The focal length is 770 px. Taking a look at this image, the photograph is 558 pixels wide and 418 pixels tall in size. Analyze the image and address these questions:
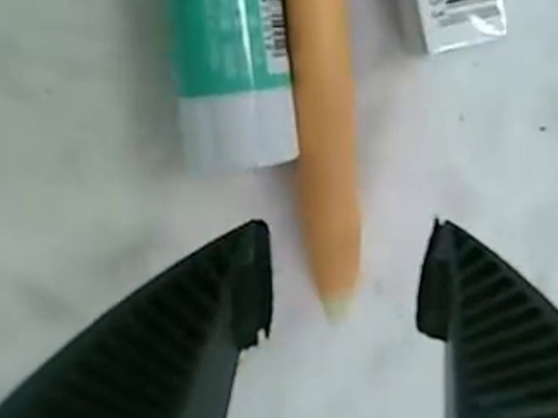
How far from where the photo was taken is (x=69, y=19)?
156 millimetres

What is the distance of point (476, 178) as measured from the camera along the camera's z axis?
6.33 inches

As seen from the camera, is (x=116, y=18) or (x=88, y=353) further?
(x=116, y=18)

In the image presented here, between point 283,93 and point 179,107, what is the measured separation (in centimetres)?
2.0

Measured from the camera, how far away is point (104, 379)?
0.313 ft

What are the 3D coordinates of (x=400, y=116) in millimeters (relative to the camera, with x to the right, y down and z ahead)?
(25, -19, 159)

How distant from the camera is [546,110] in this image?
15.8 centimetres

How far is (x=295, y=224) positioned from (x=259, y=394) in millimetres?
37

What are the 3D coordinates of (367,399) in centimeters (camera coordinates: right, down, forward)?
(1.9, 4.1, 17.0)

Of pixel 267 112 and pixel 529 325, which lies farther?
pixel 267 112

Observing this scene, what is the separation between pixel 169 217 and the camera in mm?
163

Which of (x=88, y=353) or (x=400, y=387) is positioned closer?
(x=88, y=353)

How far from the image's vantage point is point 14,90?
0.16 meters

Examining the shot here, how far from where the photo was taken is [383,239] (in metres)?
0.16

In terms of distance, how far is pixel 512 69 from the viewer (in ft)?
0.51

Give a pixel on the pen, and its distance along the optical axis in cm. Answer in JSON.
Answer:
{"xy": [322, 66], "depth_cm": 14.8}
